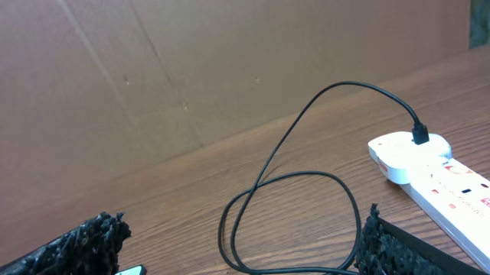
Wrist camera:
[request] After a 33 centimetres push forward along its pointing axis, is the end effector still shy of the black connector at pixel 419,131?
[reply] No.
[request] gripper has to go right for the black connector at pixel 419,131?
[reply] Yes.
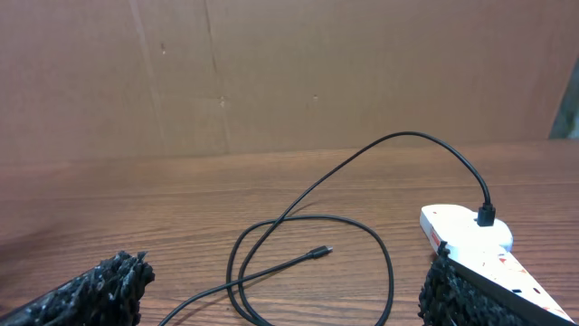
[request] After a 30 centimetres push forward along its pointing axis, is the end effector still shy of the black connector at pixel 485,220?
[reply] No.
[request] gripper has to go right for the black connector at pixel 485,220?
[reply] Yes.
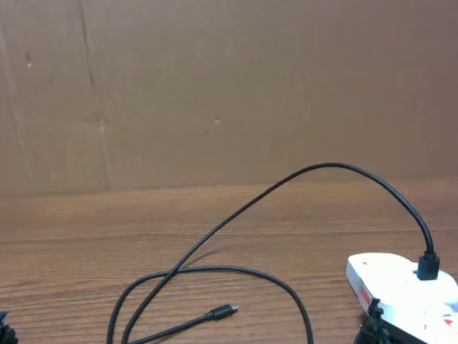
[request] After a 40 centimetres push forward along its pointing axis, is the end effector still shy of the black connector at pixel 427,272?
[reply] No.
[request] gripper has to go right for the black connector at pixel 427,272?
[reply] Yes.
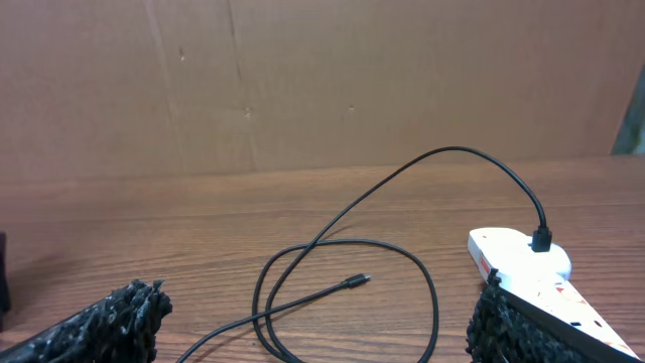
[request] After a 30 centimetres push forward along its pointing axis, is the end effector still shy of the black connector at pixel 540,245?
[reply] No.
[request] gripper has to go right for the black connector at pixel 540,245?
[reply] Yes.
